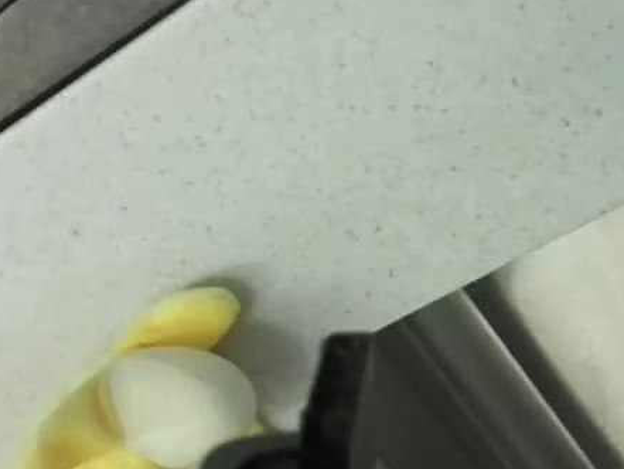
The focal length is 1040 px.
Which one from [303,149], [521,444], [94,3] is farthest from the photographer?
[94,3]

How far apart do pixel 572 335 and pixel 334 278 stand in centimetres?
21.1

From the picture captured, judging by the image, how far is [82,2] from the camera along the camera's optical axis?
4.553 ft

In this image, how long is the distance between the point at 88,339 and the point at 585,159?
232mm

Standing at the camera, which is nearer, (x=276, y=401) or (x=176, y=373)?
(x=176, y=373)

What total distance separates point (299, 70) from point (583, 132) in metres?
0.11

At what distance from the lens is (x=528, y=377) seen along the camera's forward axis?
592mm

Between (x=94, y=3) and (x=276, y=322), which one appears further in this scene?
(x=94, y=3)

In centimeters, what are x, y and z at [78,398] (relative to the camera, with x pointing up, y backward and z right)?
(-6.5, -42.7, -9.1)

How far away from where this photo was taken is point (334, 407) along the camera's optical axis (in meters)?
0.13

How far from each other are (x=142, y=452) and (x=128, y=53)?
0.513 ft

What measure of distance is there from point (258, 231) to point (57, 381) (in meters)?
0.13

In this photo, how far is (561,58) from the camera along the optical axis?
366 mm

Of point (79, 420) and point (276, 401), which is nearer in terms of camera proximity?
point (79, 420)

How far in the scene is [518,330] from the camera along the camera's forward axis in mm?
584

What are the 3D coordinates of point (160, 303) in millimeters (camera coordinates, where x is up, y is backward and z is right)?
(-29, -441, -61)

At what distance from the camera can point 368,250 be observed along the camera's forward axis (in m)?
0.42

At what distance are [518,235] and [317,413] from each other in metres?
0.28

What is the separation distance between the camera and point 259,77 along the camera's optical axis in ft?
1.30

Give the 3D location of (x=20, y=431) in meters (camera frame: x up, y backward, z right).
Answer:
(-0.092, -0.508, -0.134)

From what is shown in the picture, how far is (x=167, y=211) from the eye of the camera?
1.424ft

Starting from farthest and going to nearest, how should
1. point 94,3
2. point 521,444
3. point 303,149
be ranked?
point 94,3, point 521,444, point 303,149

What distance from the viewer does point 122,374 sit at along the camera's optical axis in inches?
16.77
